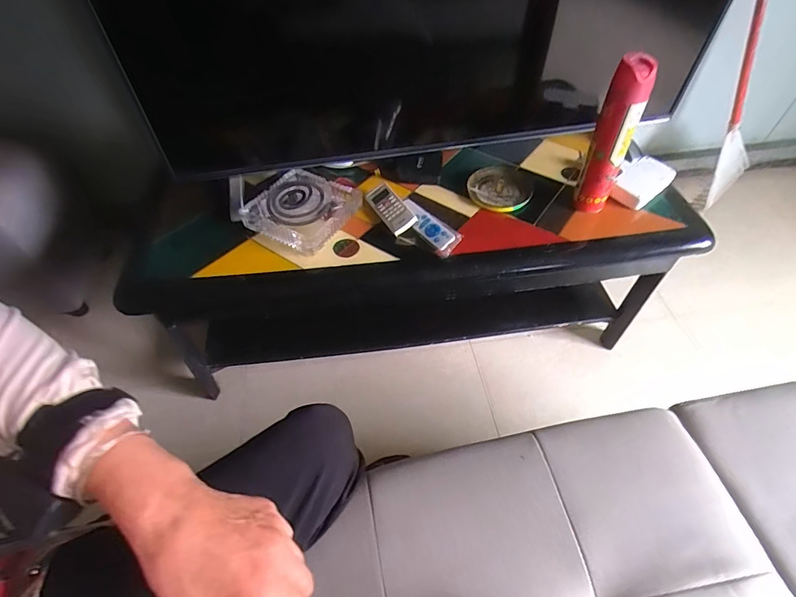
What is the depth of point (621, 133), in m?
0.78
